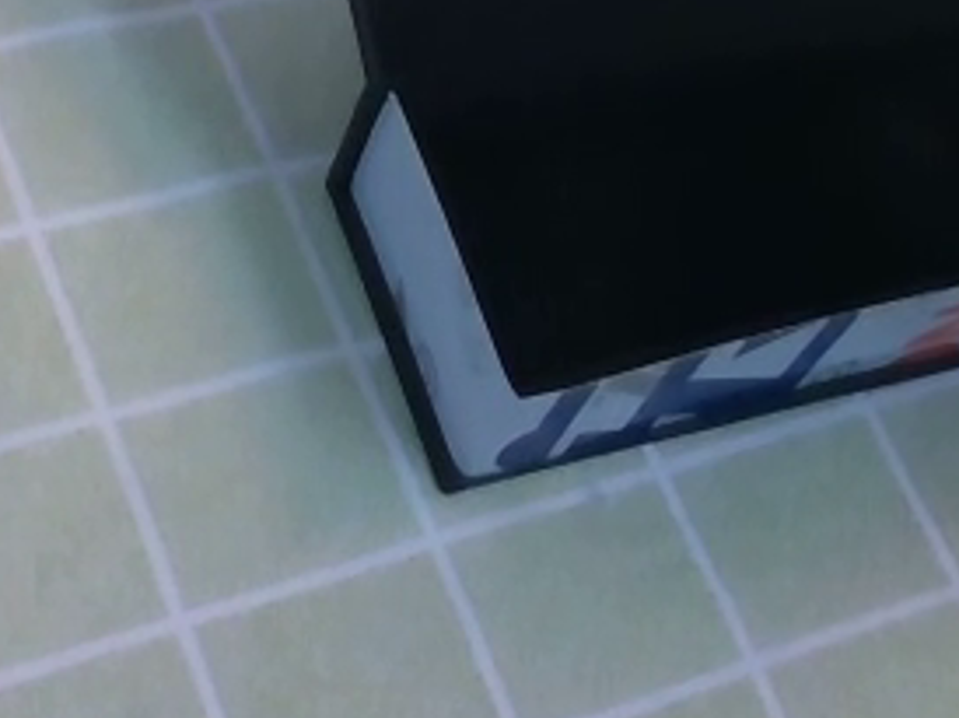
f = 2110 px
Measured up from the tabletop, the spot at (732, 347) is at 3.4 centimetres.
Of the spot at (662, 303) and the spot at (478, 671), the spot at (662, 303) is higher.
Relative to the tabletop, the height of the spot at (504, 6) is 4.6 centimetres.
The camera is 33.4 centimetres above the tabletop.
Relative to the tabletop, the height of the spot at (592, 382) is 3.5 centimetres.
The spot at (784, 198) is 3.8 centimetres above the tabletop.
